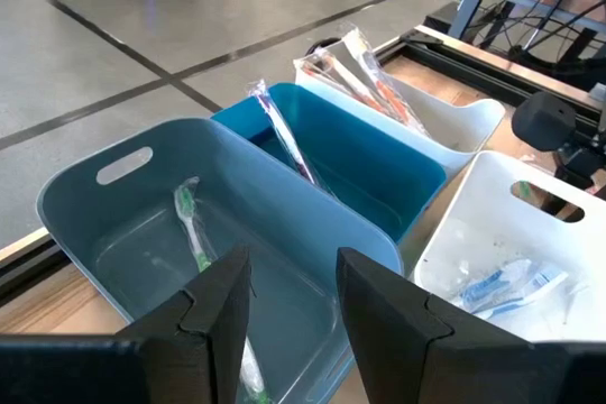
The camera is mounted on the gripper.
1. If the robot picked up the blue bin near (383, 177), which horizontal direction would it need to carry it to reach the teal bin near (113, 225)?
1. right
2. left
2
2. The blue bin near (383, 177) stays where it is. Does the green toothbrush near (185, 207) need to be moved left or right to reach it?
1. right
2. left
1
